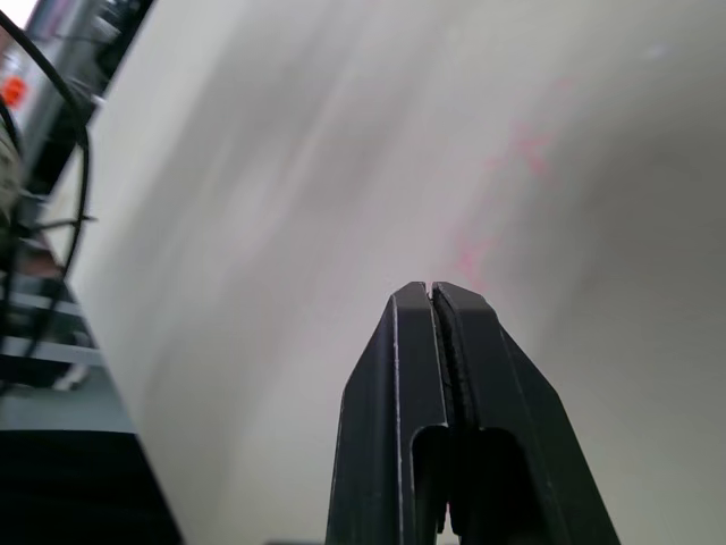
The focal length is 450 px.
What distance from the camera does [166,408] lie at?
0.835ft

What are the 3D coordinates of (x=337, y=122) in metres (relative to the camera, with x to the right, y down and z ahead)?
(-0.011, -0.080, 0.238)

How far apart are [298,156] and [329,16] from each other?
94 millimetres

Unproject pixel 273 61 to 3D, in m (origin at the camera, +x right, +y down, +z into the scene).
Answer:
(-0.056, -0.140, 0.296)

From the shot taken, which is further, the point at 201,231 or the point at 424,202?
the point at 201,231

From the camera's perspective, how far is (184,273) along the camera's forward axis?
28.8 centimetres

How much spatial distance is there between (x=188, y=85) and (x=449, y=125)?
279mm

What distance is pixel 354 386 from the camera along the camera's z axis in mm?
68

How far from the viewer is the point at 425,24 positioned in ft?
0.716

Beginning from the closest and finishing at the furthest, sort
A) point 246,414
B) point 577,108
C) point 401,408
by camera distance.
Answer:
point 401,408 → point 577,108 → point 246,414

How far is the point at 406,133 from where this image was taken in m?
0.205

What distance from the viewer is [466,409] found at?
61mm

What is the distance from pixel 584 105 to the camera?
15.9 centimetres

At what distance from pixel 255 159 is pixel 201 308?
3.78 inches

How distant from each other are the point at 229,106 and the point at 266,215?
116mm

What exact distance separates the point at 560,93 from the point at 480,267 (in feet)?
0.236

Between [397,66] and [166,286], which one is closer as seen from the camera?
[397,66]

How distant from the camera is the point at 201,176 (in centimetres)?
31.3

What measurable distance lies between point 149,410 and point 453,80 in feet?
0.801

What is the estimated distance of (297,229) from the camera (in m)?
0.231

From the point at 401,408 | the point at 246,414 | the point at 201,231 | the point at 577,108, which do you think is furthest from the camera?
the point at 201,231

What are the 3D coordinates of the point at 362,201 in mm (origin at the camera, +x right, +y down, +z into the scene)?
(2, -33, 209)

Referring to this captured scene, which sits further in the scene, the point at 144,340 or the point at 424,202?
the point at 144,340
